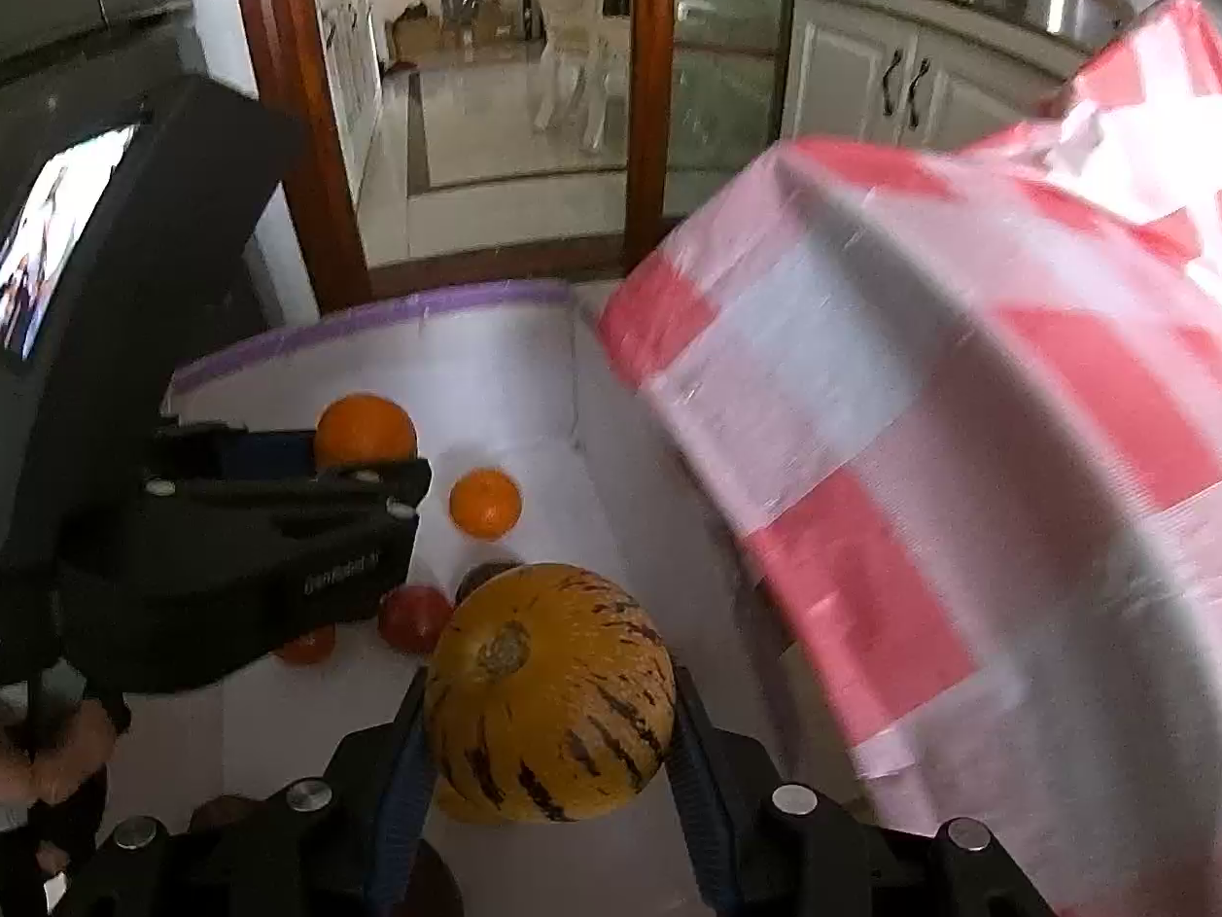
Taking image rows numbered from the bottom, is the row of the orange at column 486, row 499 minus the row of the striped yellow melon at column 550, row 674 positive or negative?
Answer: positive
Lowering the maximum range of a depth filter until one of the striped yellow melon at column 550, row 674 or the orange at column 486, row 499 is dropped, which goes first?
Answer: the orange
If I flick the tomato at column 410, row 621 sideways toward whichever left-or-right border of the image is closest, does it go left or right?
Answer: left
